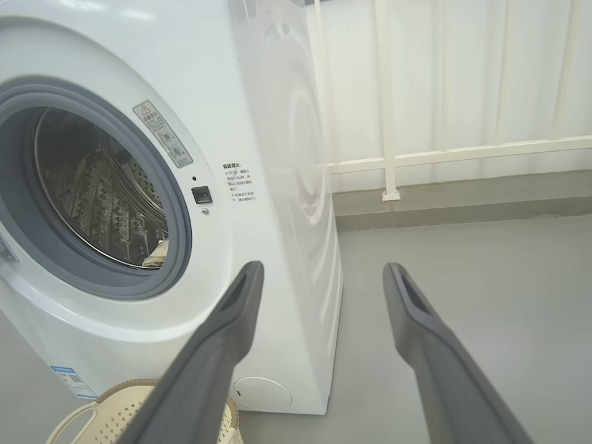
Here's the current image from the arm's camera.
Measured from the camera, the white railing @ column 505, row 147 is 1130 mm away.
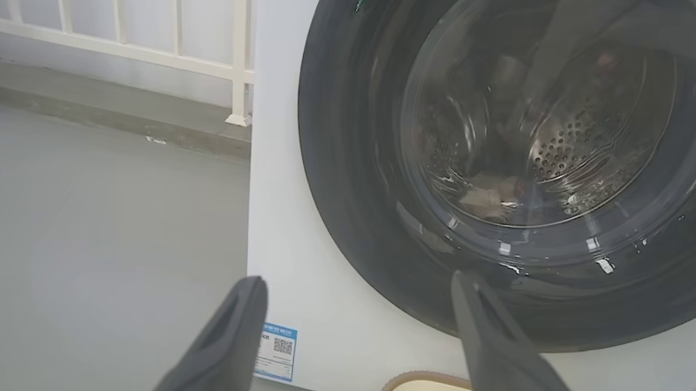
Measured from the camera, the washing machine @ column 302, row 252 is 531 mm away.
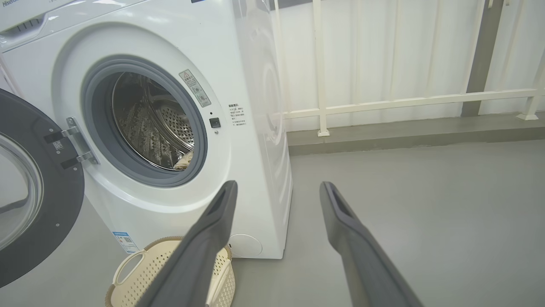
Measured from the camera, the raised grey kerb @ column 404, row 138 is 1190 mm away.
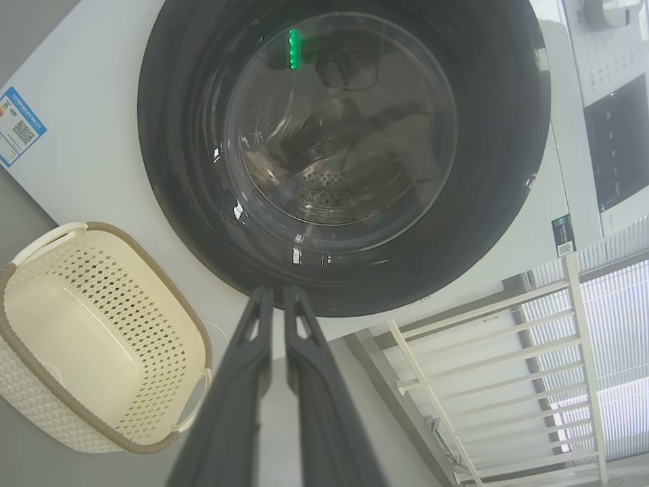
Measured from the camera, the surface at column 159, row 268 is 507 mm away.
